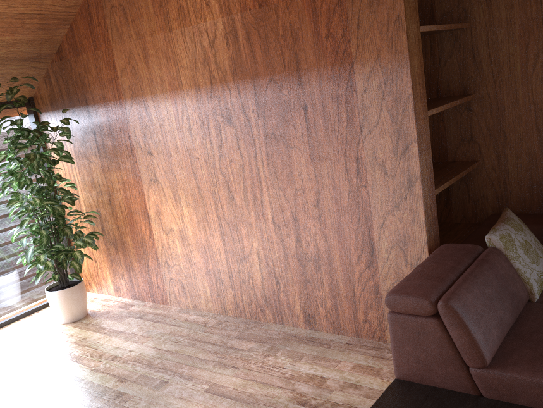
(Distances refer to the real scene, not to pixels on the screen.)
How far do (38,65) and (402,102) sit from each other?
2.68m

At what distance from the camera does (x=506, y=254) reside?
8.08 ft

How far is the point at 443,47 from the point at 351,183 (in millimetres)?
1042

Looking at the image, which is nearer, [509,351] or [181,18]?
[509,351]

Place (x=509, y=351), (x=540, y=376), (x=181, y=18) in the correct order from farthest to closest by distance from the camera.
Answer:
(x=181, y=18) > (x=509, y=351) > (x=540, y=376)

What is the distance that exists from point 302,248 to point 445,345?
45.7 inches

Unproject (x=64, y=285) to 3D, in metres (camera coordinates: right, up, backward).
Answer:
(-1.45, -0.57, -3.95)

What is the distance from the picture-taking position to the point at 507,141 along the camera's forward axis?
10.1ft

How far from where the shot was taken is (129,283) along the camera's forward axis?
4.15 meters

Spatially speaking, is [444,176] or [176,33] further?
[176,33]

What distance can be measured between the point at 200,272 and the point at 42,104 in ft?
5.87

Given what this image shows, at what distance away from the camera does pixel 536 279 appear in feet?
8.04

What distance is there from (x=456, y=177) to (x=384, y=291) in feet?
2.32

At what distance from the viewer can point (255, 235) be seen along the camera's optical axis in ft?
10.7

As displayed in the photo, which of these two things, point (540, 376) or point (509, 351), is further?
point (509, 351)

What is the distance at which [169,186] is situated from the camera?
3.59m

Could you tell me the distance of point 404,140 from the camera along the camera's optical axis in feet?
8.33

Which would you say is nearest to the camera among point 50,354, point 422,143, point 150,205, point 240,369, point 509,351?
point 509,351

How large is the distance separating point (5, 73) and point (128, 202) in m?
1.17

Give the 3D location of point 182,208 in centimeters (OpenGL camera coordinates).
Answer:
(-57, -3, -358)

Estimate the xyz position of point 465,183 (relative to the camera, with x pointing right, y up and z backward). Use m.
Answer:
(1.15, 0.12, -3.29)

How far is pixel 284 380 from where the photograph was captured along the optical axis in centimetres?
271

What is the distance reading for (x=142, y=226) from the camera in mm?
3872
